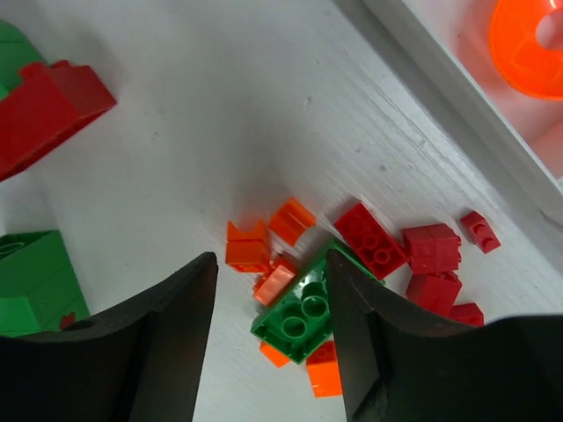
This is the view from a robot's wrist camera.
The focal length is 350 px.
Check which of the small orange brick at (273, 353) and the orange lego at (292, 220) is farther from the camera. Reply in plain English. I think the small orange brick.
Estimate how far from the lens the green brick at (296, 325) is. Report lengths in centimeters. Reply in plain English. The green brick at (296, 325) sits about 17.5 centimetres away.
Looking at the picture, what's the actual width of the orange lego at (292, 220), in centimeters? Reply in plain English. I'd say 1.7 centimetres.
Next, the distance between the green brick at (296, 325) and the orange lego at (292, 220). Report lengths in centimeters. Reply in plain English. Looks like 5.6 centimetres.
